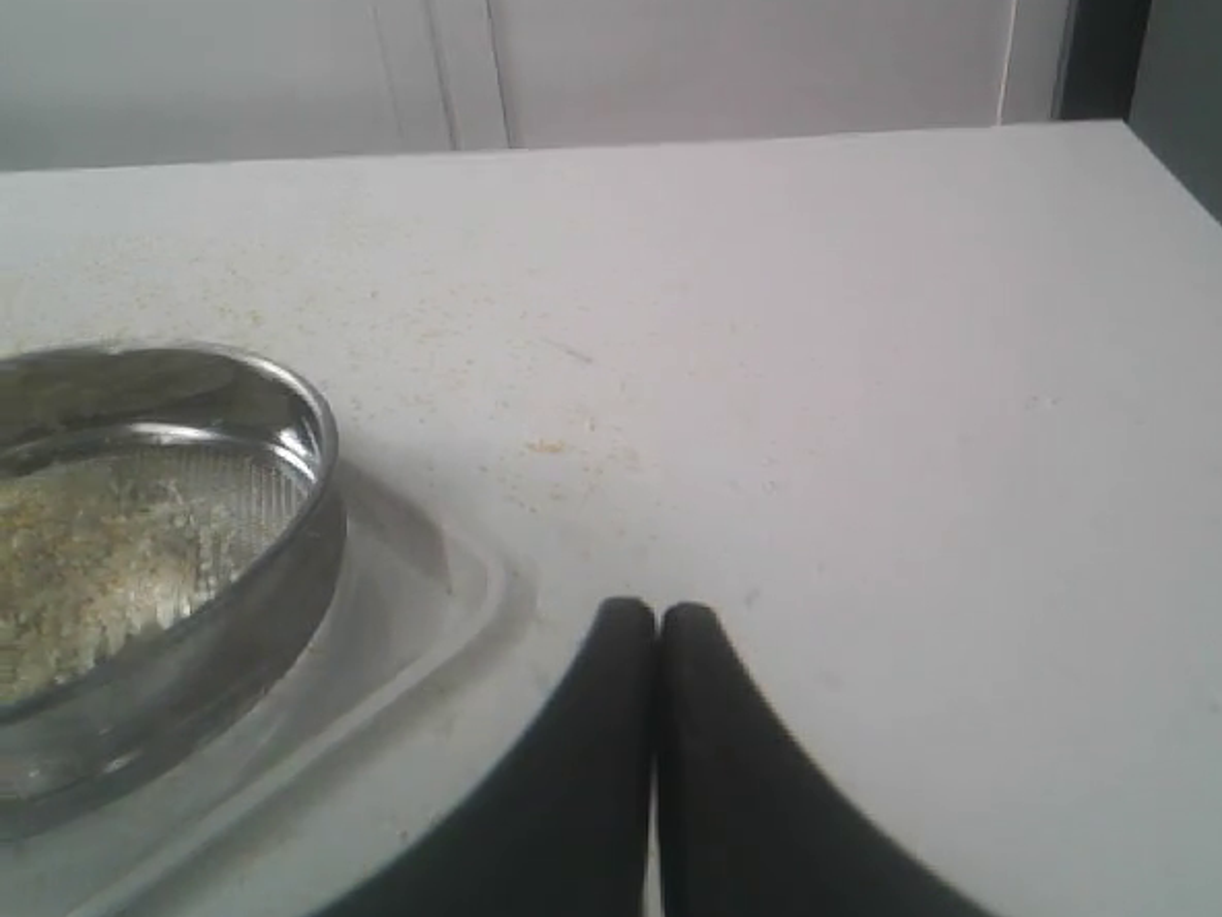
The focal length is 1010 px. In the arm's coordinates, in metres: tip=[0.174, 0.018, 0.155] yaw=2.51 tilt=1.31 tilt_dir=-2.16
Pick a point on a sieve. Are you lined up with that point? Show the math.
Sieve: pixel (166, 531)
Spot straight below the gripper: below the image
Offset right in the image ≈ -0.191 m
Offset up in the image ≈ 0.192 m
Image right, in the arm's axes = (cos(yaw), sin(yaw)) = (cos(2.51), sin(2.51)) = (-0.807, 0.590)
Image up, in the arm's axes = (-sin(yaw), cos(yaw)) = (-0.590, -0.807)
Move = offset right × image right + offset up × image up = -0.191 × (-0.807, 0.590) + 0.192 × (-0.590, -0.807) = (0.041, -0.268) m
New position = tip + move = (0.174, 0.018) + (0.041, -0.268) = (0.215, -0.250) m
Distance to move = √(0.041² + (-0.268)²) = 0.271 m
Lined up (within 0.02 m)? 0.271 ≥ 0.02, so no
